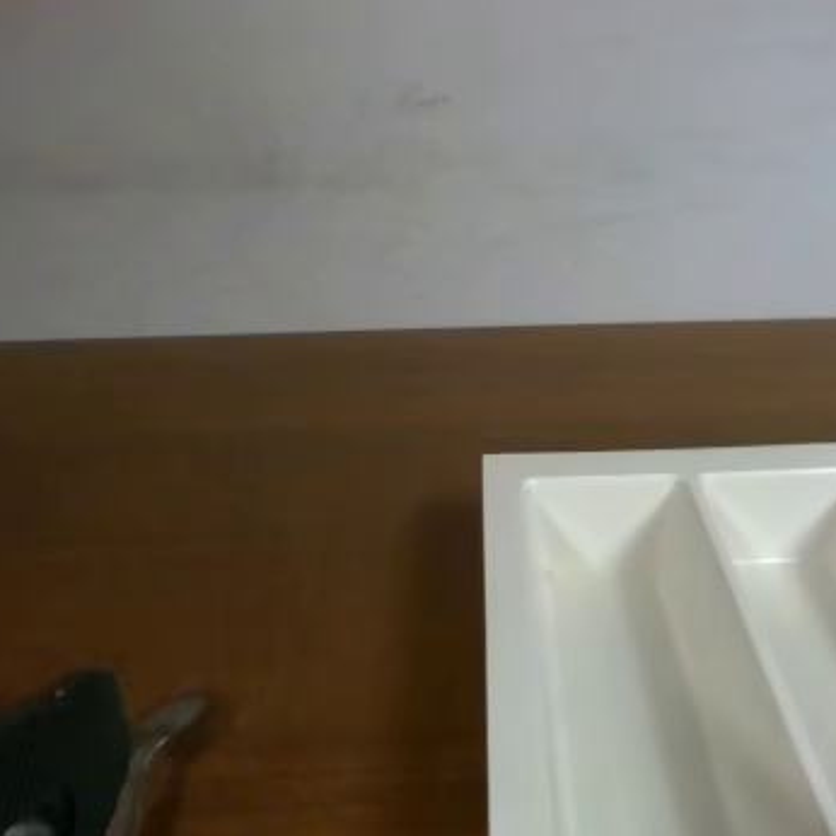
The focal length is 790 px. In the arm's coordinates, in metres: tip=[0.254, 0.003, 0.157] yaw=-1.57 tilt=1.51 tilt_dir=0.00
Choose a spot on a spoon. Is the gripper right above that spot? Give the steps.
Spoon: at (175, 716)
Going straight down, the gripper lands: below the image
Error right in the image ~ -0.127 m
Error up in the image ~ 0.136 m
Image right, in the arm's axes = (cos(yaw), sin(yaw)) = (cos(-1.57), sin(-1.57)) = (0.001, -1.000)
Image up, in the arm's axes = (-sin(yaw), cos(yaw)) = (1.000, 0.001)
Move = error right * image right + error up * image up = -0.127 * (0.001, -1.000) + 0.136 * (1.000, 0.001) = (0.136, 0.127) m
Target = tip + move = (0.254, 0.003) + (0.136, 0.127) = (0.390, 0.130) m
Length of the move = sqrt(0.136**2 + 0.127**2) = 0.186 m
Lined up (within 0.02 m)? 0.186 >= 0.02, so no
